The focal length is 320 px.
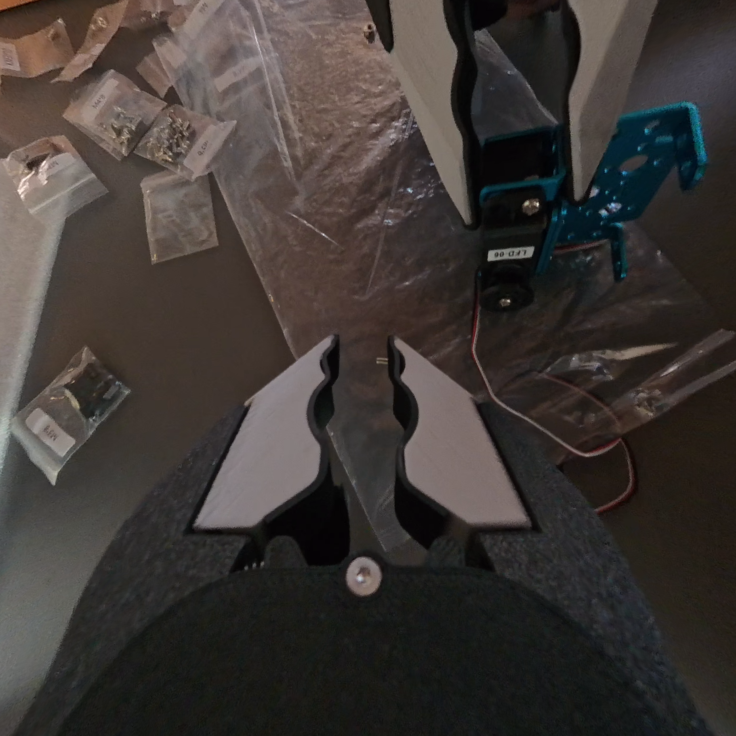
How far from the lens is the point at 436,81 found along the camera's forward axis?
0.105m

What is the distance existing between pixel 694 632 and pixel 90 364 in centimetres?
29.8

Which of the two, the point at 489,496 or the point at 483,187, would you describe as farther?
the point at 483,187

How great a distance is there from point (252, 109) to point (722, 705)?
1.151ft

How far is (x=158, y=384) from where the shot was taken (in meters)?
0.167

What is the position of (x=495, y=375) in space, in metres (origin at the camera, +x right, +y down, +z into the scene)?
(0.059, 0.004, 0.148)

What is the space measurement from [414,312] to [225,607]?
0.444 feet

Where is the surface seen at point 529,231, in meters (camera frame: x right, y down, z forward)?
(0.054, -0.046, 0.107)

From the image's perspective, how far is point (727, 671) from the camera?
11.9 cm

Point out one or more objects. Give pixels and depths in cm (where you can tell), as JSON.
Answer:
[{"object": "tiny screw", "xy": [381, 360]}, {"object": "servo", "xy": [508, 236], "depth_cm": 11.0}, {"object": "white sheet", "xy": [12, 277], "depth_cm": 18.5}]

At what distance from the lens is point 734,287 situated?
0.471ft

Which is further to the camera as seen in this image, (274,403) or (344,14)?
(344,14)

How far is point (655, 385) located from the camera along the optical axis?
5.50 inches

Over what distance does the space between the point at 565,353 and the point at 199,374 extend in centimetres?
18.0

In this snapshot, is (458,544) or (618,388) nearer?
(458,544)

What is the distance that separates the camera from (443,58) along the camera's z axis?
10.2cm

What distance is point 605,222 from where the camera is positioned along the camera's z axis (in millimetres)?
128

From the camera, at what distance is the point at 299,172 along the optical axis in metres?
0.180
